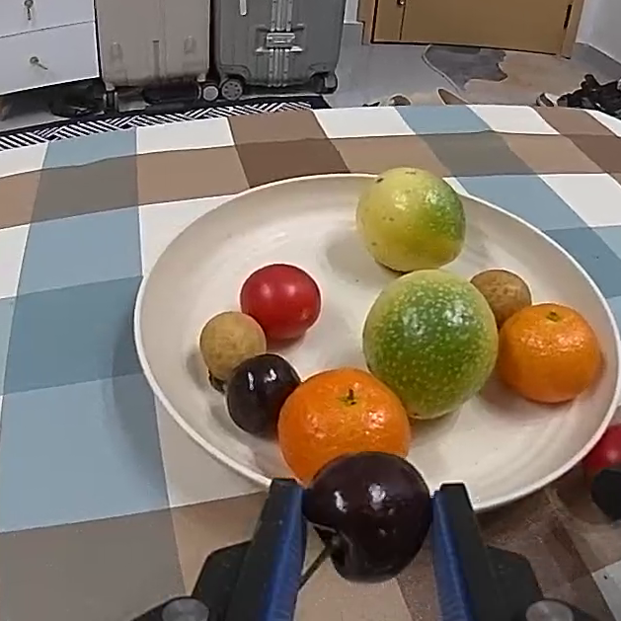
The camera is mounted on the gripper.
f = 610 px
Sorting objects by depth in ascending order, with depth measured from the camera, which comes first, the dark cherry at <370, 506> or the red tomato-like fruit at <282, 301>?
The dark cherry
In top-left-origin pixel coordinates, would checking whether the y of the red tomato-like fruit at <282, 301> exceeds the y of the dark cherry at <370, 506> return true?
No
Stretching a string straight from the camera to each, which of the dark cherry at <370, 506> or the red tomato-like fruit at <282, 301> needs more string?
The red tomato-like fruit
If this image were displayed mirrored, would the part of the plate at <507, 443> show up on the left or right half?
Left
